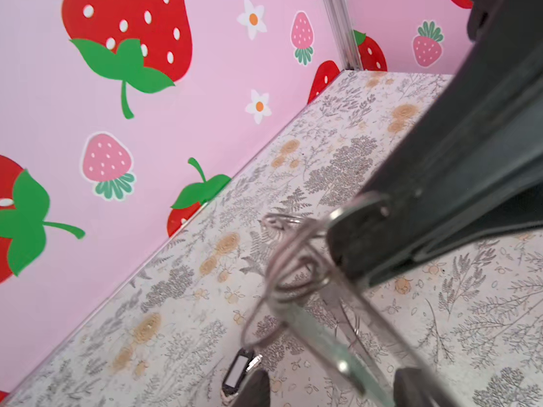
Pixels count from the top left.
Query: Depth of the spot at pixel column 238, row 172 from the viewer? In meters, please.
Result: 0.671 meters
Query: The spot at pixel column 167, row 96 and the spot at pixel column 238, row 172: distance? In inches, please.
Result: 7.0 inches
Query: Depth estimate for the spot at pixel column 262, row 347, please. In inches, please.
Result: 15.0 inches
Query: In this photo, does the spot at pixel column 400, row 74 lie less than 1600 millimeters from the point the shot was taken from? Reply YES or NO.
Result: YES
